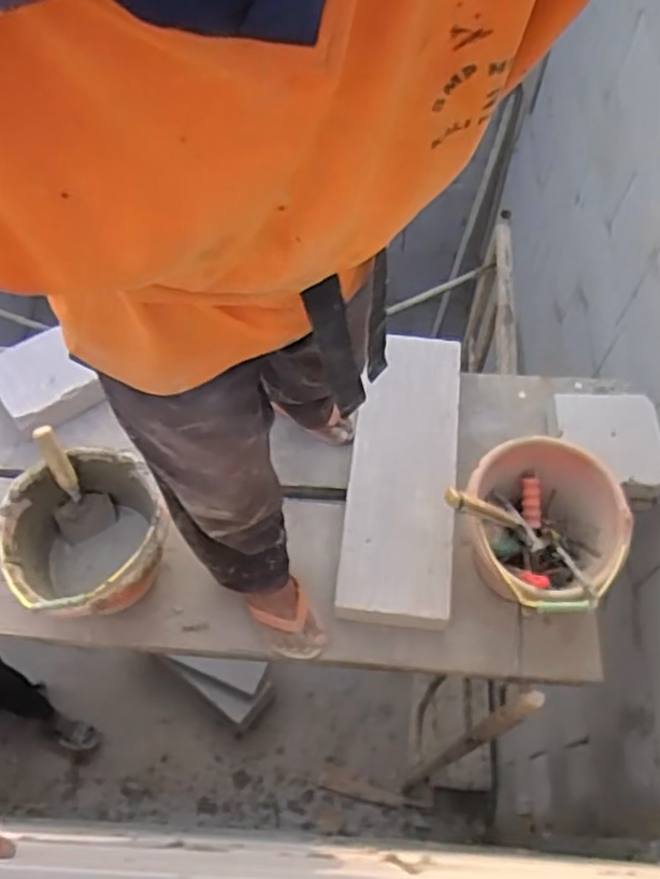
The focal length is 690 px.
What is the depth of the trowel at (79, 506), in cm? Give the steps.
Opposite edges: (44, 426), (94, 536)
Real span ≈ 21.2 cm
Span in the image = √((94 − 44)² + (536 − 426)²) = 121 px
Depth = focal length × real span ÷ span in the image = 690 × 21.2 ÷ 121 = 120.9 cm
